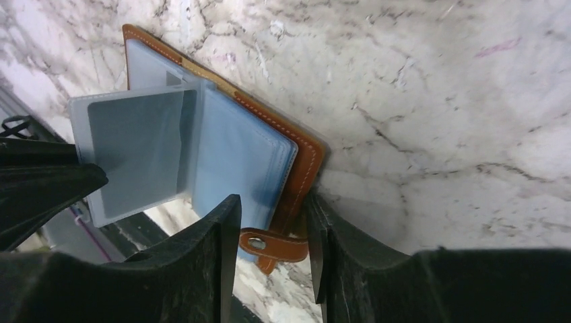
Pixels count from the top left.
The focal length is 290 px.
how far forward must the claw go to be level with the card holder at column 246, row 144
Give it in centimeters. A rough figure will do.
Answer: 2
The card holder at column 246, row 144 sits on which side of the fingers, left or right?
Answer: left
